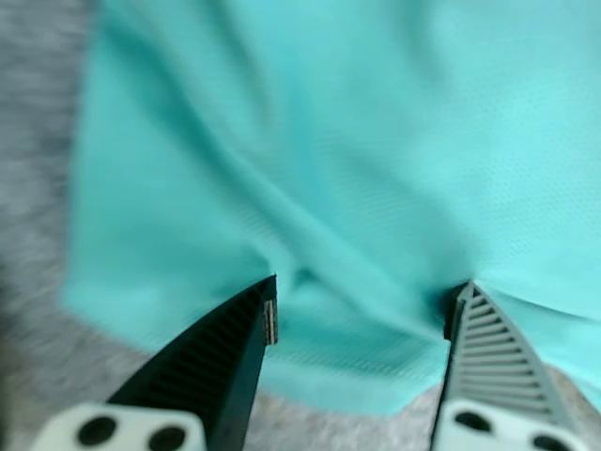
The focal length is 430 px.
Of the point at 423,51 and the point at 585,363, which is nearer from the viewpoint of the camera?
the point at 423,51

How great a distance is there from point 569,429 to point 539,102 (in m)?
0.070

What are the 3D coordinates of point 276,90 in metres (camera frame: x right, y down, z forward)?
(-0.004, -0.032, 0.103)

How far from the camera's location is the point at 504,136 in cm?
10.5

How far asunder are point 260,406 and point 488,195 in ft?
0.362

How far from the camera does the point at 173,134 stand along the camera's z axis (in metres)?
0.110

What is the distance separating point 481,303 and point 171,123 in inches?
3.62

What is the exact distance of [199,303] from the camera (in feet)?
0.440

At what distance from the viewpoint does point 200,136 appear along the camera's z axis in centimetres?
10.9

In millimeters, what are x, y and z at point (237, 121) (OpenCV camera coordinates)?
(-14, -25, 107)

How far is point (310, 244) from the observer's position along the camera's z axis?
0.402 feet

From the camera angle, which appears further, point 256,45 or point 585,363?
point 585,363

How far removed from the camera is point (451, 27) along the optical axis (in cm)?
9.4

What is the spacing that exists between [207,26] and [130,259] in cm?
6.9

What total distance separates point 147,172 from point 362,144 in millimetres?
57

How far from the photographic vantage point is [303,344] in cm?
14.0

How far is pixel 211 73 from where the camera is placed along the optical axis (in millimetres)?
101

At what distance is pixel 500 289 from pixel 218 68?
0.100 meters

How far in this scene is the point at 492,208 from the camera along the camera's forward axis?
113 millimetres

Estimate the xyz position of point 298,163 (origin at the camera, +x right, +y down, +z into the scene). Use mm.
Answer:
(2, -15, 112)
